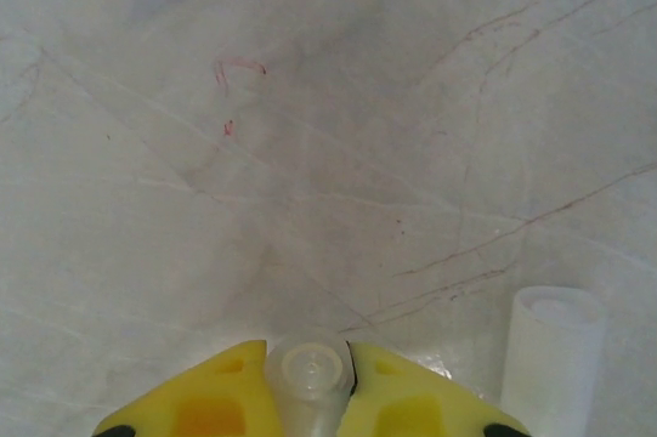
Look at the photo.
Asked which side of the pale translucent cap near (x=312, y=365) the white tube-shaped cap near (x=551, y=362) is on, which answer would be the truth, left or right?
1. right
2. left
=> 1.
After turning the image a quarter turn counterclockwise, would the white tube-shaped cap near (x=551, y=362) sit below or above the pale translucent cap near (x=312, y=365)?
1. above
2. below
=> 1.
